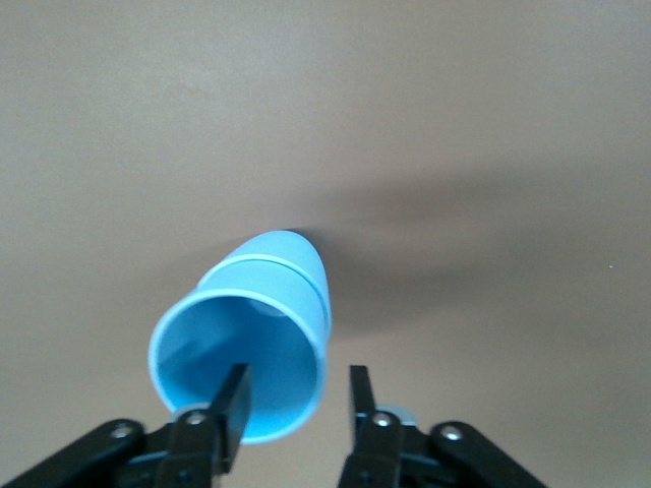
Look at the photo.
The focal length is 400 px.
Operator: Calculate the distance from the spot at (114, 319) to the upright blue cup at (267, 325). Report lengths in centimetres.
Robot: 15.7 centimetres.
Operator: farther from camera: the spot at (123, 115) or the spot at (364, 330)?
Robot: The spot at (364, 330).
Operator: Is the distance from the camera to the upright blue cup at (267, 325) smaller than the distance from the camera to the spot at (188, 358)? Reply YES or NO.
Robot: NO.
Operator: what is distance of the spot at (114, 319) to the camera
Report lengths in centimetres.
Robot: 33.8 centimetres.
